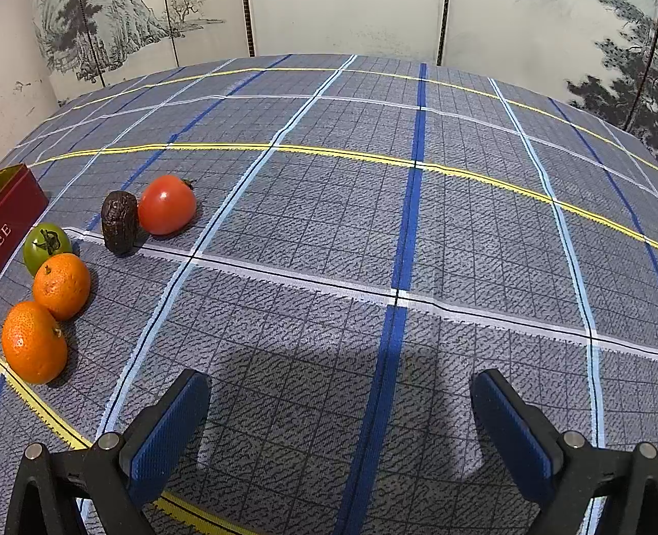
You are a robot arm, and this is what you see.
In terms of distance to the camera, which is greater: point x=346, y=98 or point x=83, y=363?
Point x=346, y=98.
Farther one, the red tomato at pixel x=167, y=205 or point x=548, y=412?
The red tomato at pixel x=167, y=205.
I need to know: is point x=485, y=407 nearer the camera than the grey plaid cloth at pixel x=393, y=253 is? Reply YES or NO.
YES.
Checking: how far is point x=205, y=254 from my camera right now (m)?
About 0.154 m.
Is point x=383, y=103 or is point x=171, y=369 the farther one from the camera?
Point x=383, y=103.
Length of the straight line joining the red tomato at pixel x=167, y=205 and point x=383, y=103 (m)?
About 0.219 m.
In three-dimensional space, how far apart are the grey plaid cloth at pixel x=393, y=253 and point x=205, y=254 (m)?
About 0.095 m.
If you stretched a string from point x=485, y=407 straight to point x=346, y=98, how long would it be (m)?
About 0.285 m.
